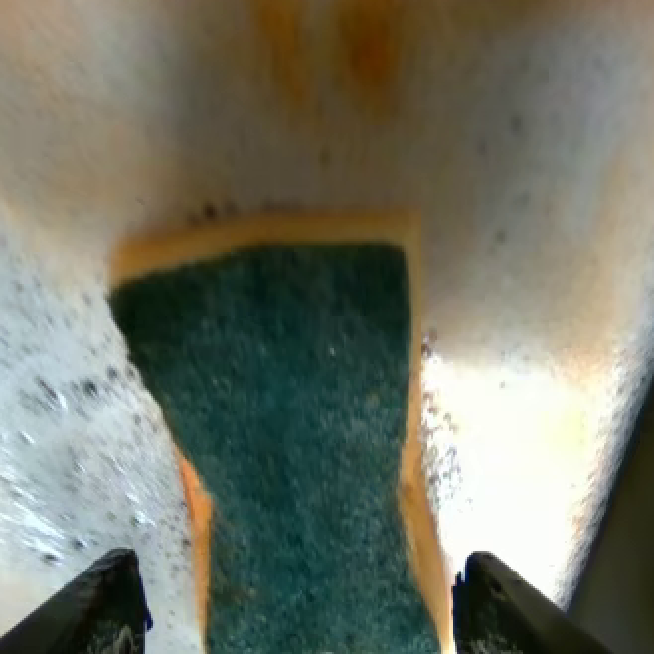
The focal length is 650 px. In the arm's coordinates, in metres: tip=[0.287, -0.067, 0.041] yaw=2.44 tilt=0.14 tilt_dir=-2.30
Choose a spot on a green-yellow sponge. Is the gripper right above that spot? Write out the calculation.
Green-yellow sponge: at (293, 466)
Going straight down, the gripper lands at: (293, 510)
Offset right in the picture ≈ 0.000 m
Offset up in the picture ≈ 0.009 m
Picture right, in the arm's axes = (cos(yaw), sin(yaw)) = (cos(2.44), sin(2.44)) = (-0.764, 0.645)
Picture up, in the arm's axes = (-sin(yaw), cos(yaw)) = (-0.645, -0.764)
Move = offset right × picture right + offset up × picture up = 0.000 × (-0.764, 0.645) + 0.009 × (-0.645, -0.764) = (-0.006, -0.007) m
Goal = tip + move = (0.287, -0.067) + (-0.006, -0.007) = (0.281, -0.074) m
Distance to move = √((-0.006)² + (-0.007)²) = 0.009 m
Lined up (within 0.02 m)? 0.009 < 0.02, so yes
